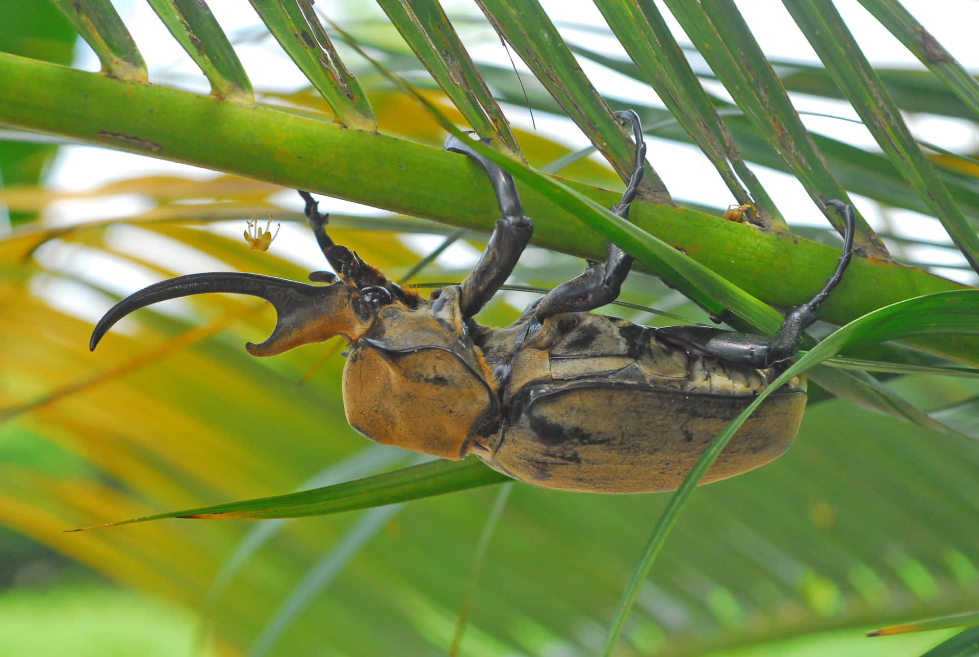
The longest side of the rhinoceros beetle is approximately 0.099 m.
